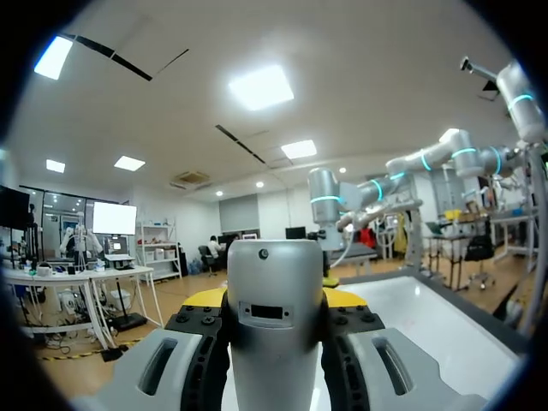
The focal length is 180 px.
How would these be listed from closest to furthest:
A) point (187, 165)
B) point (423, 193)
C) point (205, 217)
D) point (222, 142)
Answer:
point (222, 142) → point (187, 165) → point (423, 193) → point (205, 217)

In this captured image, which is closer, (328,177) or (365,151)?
(328,177)

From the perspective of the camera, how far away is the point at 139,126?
1839 mm

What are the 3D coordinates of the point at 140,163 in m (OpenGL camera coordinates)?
(-2.778, 0.987, -2.798)

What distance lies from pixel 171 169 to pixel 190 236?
235.6 cm

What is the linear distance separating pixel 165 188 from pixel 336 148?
464.1 cm

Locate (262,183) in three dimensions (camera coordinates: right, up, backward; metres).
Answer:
(-0.445, 0.790, -5.035)

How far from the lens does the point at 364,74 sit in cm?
148.4

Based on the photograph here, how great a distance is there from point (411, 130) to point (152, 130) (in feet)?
14.77

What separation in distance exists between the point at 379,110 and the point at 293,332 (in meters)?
3.06

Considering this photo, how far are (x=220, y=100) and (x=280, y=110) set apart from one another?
0.83 m

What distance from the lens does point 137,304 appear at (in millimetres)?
1962

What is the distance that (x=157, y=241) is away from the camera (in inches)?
158.21

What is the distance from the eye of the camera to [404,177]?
706 mm

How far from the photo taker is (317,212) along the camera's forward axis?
60.2 cm

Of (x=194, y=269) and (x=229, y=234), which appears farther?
(x=229, y=234)

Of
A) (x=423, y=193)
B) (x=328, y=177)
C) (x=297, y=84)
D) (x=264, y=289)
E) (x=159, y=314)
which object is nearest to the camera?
(x=264, y=289)

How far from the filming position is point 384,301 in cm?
44.8

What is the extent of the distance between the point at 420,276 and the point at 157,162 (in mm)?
4106

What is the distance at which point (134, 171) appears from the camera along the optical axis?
10.128 feet

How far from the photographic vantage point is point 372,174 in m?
4.83

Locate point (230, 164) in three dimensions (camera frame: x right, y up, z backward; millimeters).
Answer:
(-1045, 1035, -3805)

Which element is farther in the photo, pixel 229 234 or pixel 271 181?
pixel 229 234
